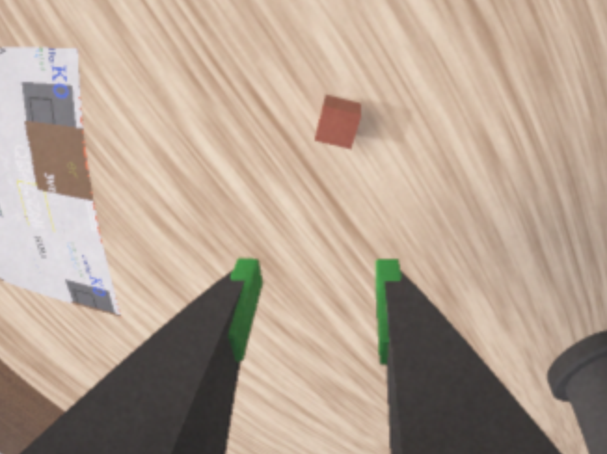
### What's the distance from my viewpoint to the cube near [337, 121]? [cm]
Around 18.5 centimetres

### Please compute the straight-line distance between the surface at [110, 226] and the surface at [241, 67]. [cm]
Around 14.3 centimetres

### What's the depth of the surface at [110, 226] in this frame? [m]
Around 0.260 metres

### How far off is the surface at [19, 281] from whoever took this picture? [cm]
Around 31.3 centimetres

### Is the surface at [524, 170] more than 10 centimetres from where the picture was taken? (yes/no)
Yes

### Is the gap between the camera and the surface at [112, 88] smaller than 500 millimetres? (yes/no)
Yes

